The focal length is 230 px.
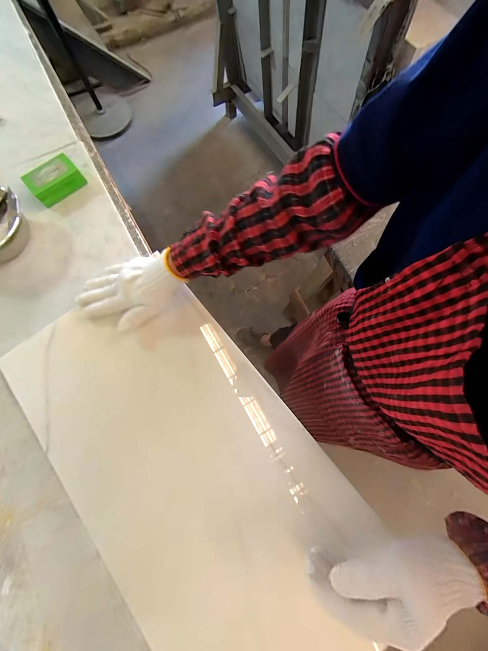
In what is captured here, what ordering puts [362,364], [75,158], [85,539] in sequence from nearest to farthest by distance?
[362,364] < [85,539] < [75,158]

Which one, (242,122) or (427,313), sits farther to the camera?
(242,122)

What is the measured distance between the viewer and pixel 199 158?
4.997ft

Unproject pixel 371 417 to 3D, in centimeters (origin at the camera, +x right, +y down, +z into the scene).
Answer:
(18.4, 13.3, 33.4)

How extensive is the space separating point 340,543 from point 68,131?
87.7 cm

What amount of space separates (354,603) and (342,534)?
8.9 cm

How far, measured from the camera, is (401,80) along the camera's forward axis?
166 millimetres

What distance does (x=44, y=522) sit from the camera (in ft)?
1.024

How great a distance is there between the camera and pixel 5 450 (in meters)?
0.337

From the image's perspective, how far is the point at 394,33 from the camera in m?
0.601

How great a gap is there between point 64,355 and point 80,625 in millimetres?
332

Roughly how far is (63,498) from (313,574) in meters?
0.332

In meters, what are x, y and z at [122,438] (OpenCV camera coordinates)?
(-0.194, 0.180, 0.369)

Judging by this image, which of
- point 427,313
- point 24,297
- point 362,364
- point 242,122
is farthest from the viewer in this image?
point 242,122

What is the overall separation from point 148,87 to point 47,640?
2.765 metres

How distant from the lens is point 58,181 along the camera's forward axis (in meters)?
0.432

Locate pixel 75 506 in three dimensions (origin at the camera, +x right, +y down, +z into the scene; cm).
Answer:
(-23.0, 24.8, 31.7)

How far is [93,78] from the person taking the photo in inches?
62.99

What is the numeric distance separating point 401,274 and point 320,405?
0.335 meters

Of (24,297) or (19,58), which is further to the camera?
(19,58)

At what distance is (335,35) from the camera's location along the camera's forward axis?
0.739 m

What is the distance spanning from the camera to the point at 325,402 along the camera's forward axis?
44.7 centimetres
